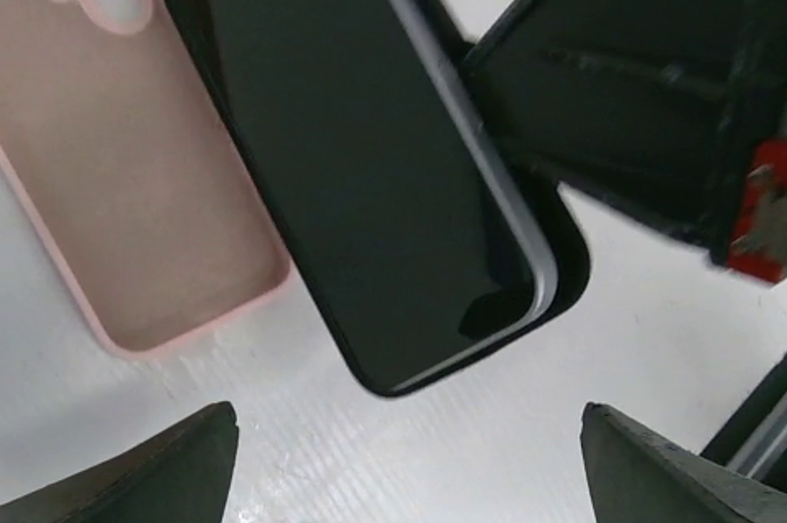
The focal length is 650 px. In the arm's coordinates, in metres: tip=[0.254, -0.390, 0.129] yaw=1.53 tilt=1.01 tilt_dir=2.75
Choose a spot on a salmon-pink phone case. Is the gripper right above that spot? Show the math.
Salmon-pink phone case: pixel (58, 46)
Going straight down, the gripper lands at: (269, 396)
Gap right in the picture ≈ -0.074 m
Gap up in the picture ≈ 0.121 m
Picture right, in the arm's axes = (cos(yaw), sin(yaw)) = (cos(1.53), sin(1.53)) = (0.041, 0.999)
Picture up, in the arm's axes = (-sin(yaw), cos(yaw)) = (-0.999, 0.041)
Move = gap right · picture right + gap up · picture up = -0.074 · (0.041, 0.999) + 0.121 · (-0.999, 0.041) = (-0.124, -0.069) m
New position = tip + move = (0.254, -0.390) + (-0.124, -0.069) = (0.130, -0.459) m
Distance to move = √((-0.124)² + (-0.069)²) = 0.142 m
Lined up (within 0.02 m)? 0.142 ≥ 0.02, so no
